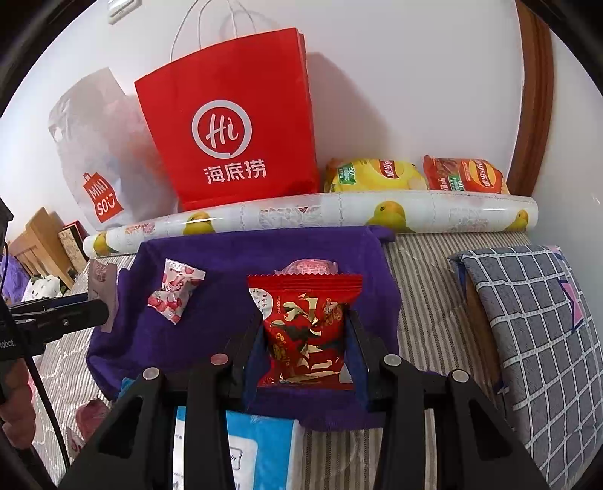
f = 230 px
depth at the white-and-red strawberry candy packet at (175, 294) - 23.7 centimetres
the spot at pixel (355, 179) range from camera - 33.1 centimetres
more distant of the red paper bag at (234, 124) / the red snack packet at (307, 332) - the red paper bag
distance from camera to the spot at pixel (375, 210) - 26.7 centimetres
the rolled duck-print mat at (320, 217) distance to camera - 27.5 centimetres
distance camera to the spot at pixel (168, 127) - 23.9 centimetres
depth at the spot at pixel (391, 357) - 7.8 centimetres
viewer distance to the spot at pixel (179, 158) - 27.8 centimetres
